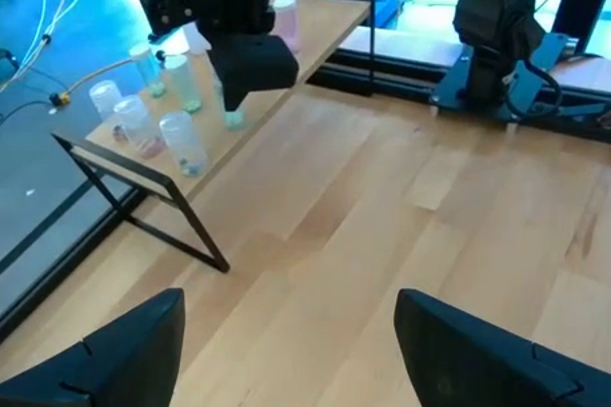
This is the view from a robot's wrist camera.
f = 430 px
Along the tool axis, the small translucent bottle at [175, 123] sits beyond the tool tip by 13in.
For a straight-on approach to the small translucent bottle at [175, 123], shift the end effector 3in to the left and 1in up.
